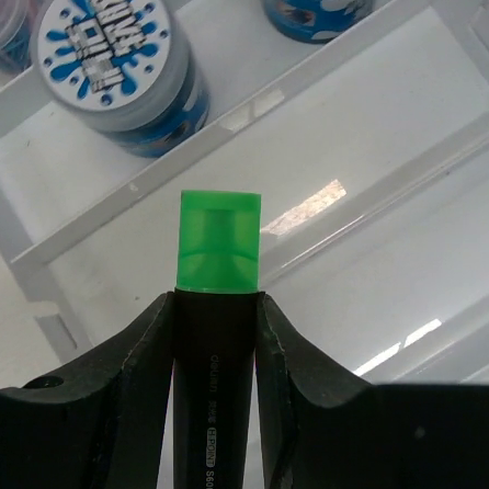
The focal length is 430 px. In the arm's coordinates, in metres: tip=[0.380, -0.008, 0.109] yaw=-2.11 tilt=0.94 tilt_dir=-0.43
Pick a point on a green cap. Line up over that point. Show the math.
Green cap: pixel (218, 235)
Where the gripper would land: (216, 306)
Gap right in the image ~ 0.004 m
Gap up in the image ~ 0.023 m
Image right, in the arm's axes = (cos(yaw), sin(yaw)) = (cos(-2.11), sin(-2.11)) = (-0.513, -0.858)
Image up, in the arm's axes = (-sin(yaw), cos(yaw)) = (0.858, -0.513)
Move = gap right * image right + gap up * image up = 0.004 * (-0.513, -0.858) + 0.023 * (0.858, -0.513) = (0.018, -0.015) m
Goal = tip + move = (0.380, -0.008) + (0.018, -0.015) = (0.398, -0.023) m
Length of the move = sqrt(0.018**2 + (-0.015)**2) = 0.023 m
Already lined up (within 0.02 m)? 0.023 >= 0.02, so no
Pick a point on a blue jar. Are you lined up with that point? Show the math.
Blue jar: pixel (114, 59)
Where the gripper would land: (216, 306)
Gap right in the image ~ -0.047 m
Gap up in the image ~ 0.099 m
Image right, in the arm's axes = (cos(yaw), sin(yaw)) = (cos(-2.11), sin(-2.11)) = (-0.513, -0.858)
Image up, in the arm's axes = (-sin(yaw), cos(yaw)) = (0.858, -0.513)
Move = gap right * image right + gap up * image up = -0.047 * (-0.513, -0.858) + 0.099 * (0.858, -0.513) = (0.109, -0.010) m
Goal = tip + move = (0.380, -0.008) + (0.109, -0.010) = (0.489, -0.018) m
Length of the move = sqrt(0.109**2 + (-0.010)**2) = 0.109 m
Lined up (within 0.02 m)? 0.109 >= 0.02, so no
